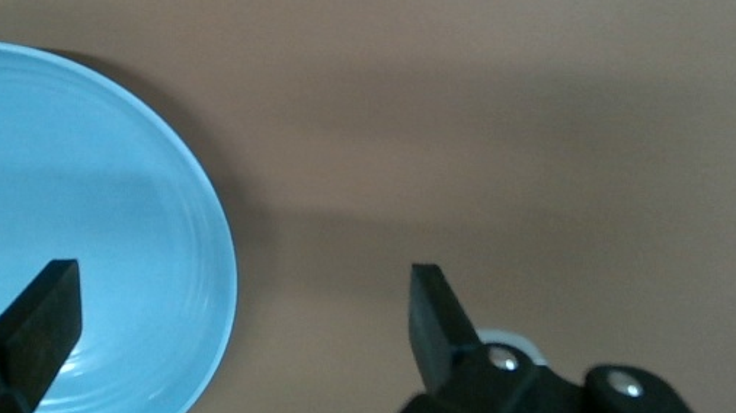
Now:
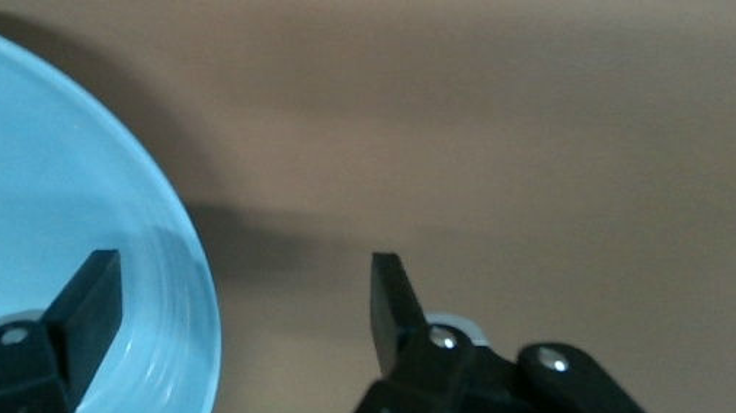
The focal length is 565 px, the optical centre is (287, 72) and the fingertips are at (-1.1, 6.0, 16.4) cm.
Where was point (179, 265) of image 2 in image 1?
[208, 234]
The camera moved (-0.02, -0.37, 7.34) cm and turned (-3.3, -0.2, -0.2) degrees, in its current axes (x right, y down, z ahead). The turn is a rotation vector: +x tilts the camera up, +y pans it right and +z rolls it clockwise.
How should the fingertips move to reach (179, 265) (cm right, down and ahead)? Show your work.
Same point in image 1: (208, 234)
Lens distortion: small
Corrected for the turn = (208, 234) rotated by (3.3, 0.2, 0.2) degrees = (211, 199)
Disparity in y = 199 − 265 = -66 px
Pixels from centre = 199 − 72 = 127 px
Depth = (focal length × move down − pixels from centre × move ahead) ÷ disparity = (565 × (-0.37) − 127 × 7.34) ÷ (-66) = (-209.05 − 932.18) ÷ (-66) = -1141.23 ÷ (-66) = 17.3 cm
Right of the camera = (x − centre x) × depth ÷ focal length = (179 − 287) × 17.3 ÷ 565 = -3.3 cm
Down from the camera = (y − centre y) × depth ÷ focal length = (265 − 72) × 17.3 ÷ 565 = 5.9 cm
Offset = (right, down, depth) − fingertips = (-3.3, 5.9, 17.3) − (-1.1, 6.0, 16.4) = (-2.2, -0.1, 0.9) cm
Would closing now pinch that exact spot? maybe
